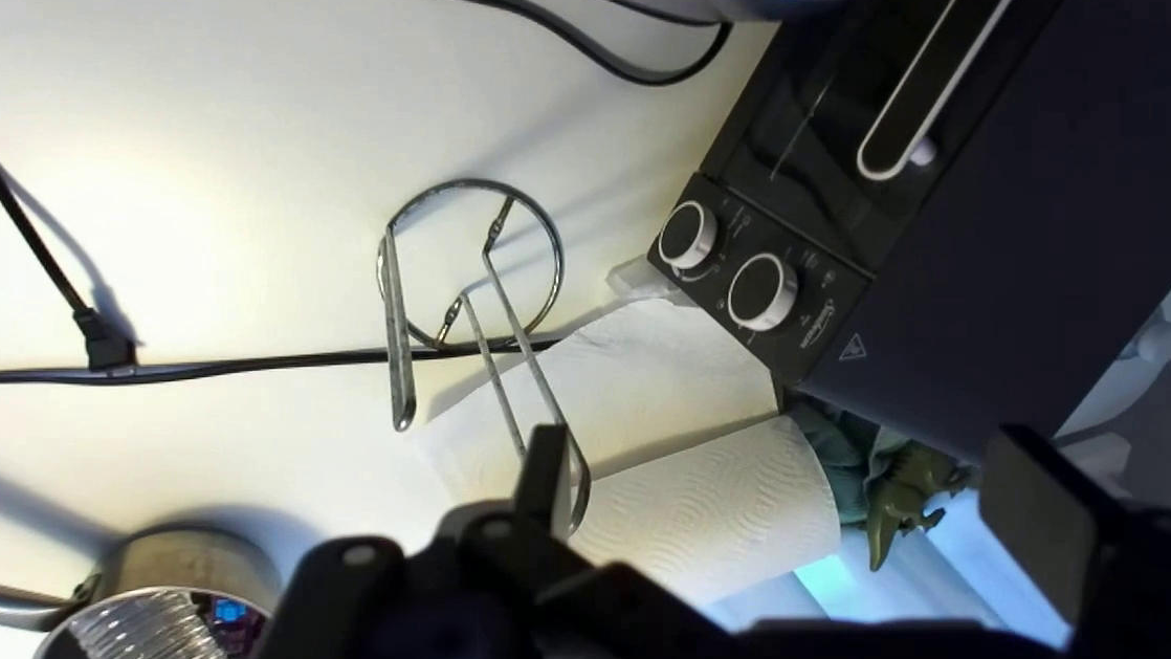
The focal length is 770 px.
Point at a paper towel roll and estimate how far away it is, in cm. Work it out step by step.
Location: (715, 515)
Opposite edges: (678, 454), (727, 594)
Size in pixels = √((727 - 678)² + (594 - 454)²) = 148 px
Physical size ≈ 11.4 cm
Depth = focal length · physical size / size in pixels = 770 · 11.4 / 148 = 59.3 cm
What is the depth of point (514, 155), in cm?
49.7
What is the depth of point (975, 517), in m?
0.71
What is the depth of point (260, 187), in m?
0.46
